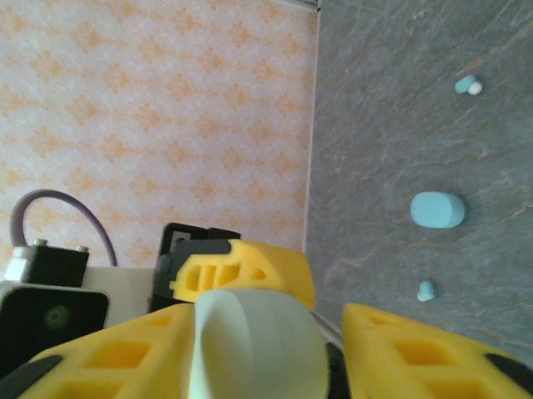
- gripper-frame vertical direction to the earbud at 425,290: down
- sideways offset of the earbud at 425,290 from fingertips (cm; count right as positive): +18.5
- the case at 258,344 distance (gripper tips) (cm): 1.7
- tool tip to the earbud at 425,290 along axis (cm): 22.8
